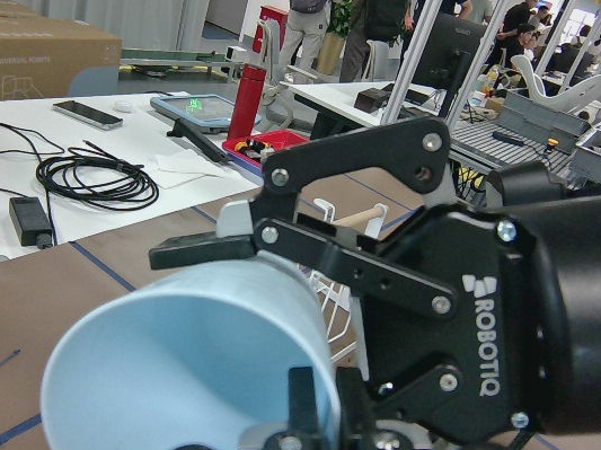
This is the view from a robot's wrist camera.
Q1. Tell me if pixel (89, 162) is beyond 2m from the camera. Yes or no?
A1. no

Q2. Give me the range from the camera to pixel (250, 316). Roughly is fine.
A2. 0.20m

Q3. is the camera less than 0.3m away from pixel (323, 259)
Yes or no?
A3. yes

Q4. Along the viewing direction, how far away is pixel (469, 320)? Roughly is fine.
A4. 0.17m

Q5. Pick the nearer of pixel (91, 2) and pixel (441, 315).
A5. pixel (441, 315)

Q6. Depth reading at pixel (239, 204)? Roughly is fine.
A6. 0.17m

